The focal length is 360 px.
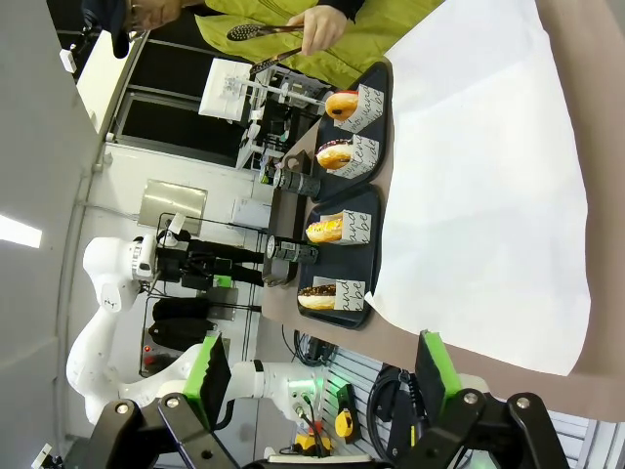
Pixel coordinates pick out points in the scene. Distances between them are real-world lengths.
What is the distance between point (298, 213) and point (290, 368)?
43.4cm

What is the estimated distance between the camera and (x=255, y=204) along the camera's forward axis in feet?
13.534

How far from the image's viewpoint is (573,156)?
24.0cm

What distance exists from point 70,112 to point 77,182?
0.858 metres

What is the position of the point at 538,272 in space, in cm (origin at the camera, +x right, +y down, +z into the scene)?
(19.7, 2.3, 25.9)

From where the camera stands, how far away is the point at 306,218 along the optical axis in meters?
0.825

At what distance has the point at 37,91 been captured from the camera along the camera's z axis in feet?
5.685

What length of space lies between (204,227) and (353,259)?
3.621 meters

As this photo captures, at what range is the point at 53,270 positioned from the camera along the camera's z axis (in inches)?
108.82

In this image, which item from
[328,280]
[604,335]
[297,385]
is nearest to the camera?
[604,335]

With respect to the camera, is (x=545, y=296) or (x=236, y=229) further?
(x=236, y=229)

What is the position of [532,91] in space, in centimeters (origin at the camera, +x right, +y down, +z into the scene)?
(21.9, -15.0, 27.5)

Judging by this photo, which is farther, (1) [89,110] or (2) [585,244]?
(1) [89,110]

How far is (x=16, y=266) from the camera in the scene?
200.9 cm

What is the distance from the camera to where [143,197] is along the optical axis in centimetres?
377.2

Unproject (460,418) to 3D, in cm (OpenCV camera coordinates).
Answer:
(4.5, 5.1, 9.0)

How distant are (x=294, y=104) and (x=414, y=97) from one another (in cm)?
276.1

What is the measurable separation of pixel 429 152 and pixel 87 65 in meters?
4.262

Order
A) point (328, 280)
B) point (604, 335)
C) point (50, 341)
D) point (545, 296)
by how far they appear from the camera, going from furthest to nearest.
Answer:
point (50, 341) → point (328, 280) → point (545, 296) → point (604, 335)

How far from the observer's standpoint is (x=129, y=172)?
3737 millimetres

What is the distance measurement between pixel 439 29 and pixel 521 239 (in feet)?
1.065

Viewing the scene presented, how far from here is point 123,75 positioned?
3.526m

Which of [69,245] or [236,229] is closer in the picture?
[69,245]
